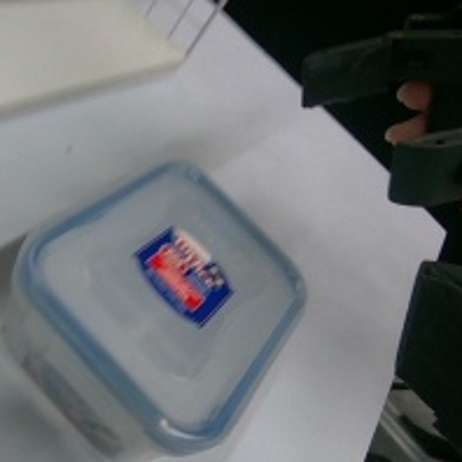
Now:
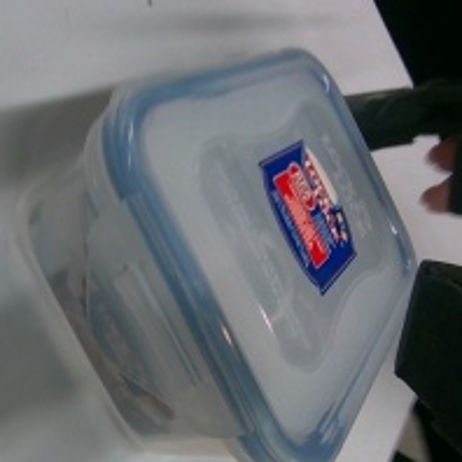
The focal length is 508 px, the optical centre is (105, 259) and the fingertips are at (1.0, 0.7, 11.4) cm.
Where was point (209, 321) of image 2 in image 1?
[106, 366]
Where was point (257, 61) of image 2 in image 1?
[127, 185]
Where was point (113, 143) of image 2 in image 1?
[23, 275]
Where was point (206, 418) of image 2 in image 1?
[124, 427]
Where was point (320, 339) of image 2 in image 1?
[202, 357]
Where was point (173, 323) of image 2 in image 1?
[84, 373]
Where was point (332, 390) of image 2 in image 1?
[220, 389]
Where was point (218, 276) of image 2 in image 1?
[108, 336]
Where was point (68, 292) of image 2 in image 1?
[34, 371]
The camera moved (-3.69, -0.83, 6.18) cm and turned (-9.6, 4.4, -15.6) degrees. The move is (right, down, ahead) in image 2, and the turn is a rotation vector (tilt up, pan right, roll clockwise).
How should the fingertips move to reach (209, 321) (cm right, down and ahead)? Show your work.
Same point in image 1: (106, 366)
Lens distortion: small
With the camera's turn undone = (106, 366) rotated by (9.6, -4.4, 15.6) degrees = (51, 272)
Disparity in x = 51 - 209 = -158 px
Pixels from centre = 51 - 105 = -54 px
Depth = (focal length * move right - pixels from centre * move ahead) / disparity = (508 * (-3.69) - (-54) * 6.18) / (-158) = (-1874.52 - (-333.72)) / (-158) = -1540.8 / (-158) = 9.8 cm
Right of the camera = (x - centre x) * depth / focal length = (209 - 105) * 9.8 / 508 = 2.0 cm
Down from the camera = (y - centre y) * depth / focal length = (321 - 259) * 9.8 / 508 = 1.2 cm
Offset = (right, down, depth) - fingertips = (2.0, 1.2, 9.8) - (1.0, 0.7, 11.4) = (1.0, 0.5, -1.6) cm
Between the fingers? yes
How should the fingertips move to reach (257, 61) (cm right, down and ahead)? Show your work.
Same point in image 1: (127, 185)
Lens distortion: small
With the camera's turn undone = (127, 185) rotated by (9.6, -4.4, 15.6) degrees = (120, 100)
Disparity in x = 120 - 257 = -137 px
Pixels from centre = 120 - 105 = 15 px
Depth = (focal length * move right - pixels from centre * move ahead) / disparity = (508 * (-3.69) - 15 * 6.18) / (-137) = (-1874.52 - 92.7) / (-137) = -1967.22 / (-137) = 14.4 cm
Right of the camera = (x - centre x) * depth / focal length = (257 - 105) * 14.4 / 508 = 4.3 cm
Down from the camera = (y - centre y) * depth / focal length = (61 - 259) * 14.4 / 508 = -5.6 cm
Offset = (right, down, depth) - fingertips = (4.3, -5.6, 14.4) - (1.0, 0.7, 11.4) = (3.3, -6.3, 3.0) cm
Between the fingers? no
